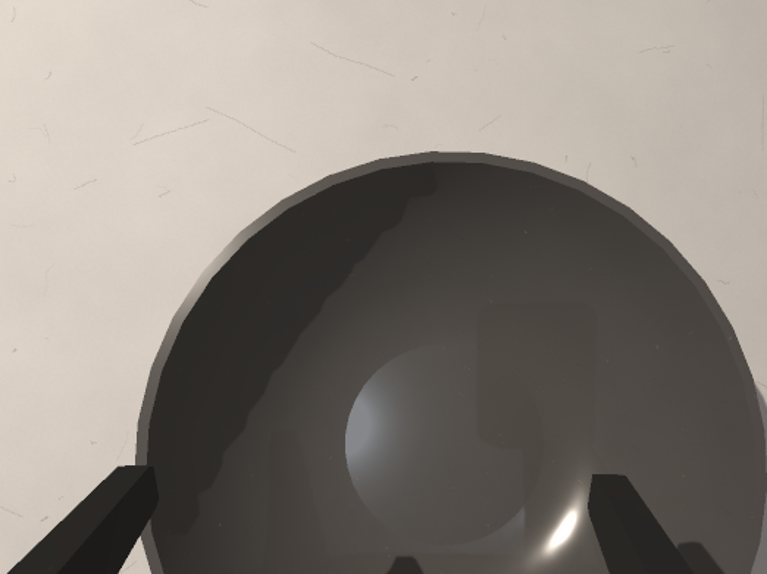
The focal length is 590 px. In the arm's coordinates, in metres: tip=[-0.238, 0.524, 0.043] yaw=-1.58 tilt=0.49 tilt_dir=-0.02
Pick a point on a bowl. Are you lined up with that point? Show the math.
Bowl: pixel (440, 435)
Where the gripper would land: (391, 450)
Gap right in the picture ≈ 0.017 m
Gap up in the picture ≈ 0.005 m
Picture right, in the arm's axes = (cos(yaw), sin(yaw)) = (cos(-1.58), sin(-1.58)) = (-0.009, -1.000)
Picture up, in the arm's axes = (-sin(yaw), cos(yaw)) = (1.000, -0.009)
Move = gap right × picture right + gap up × picture up = 0.017 × (-0.009, -1.000) + 0.005 × (1.000, -0.009) = (0.005, -0.017) m
New position = tip + move = (-0.238, 0.524) + (0.005, -0.017) = (-0.233, 0.507) m
Distance to move = √(0.005² + (-0.017)²) = 0.018 m
Lined up (within 0.02 m)? 0.018 < 0.02, so yes
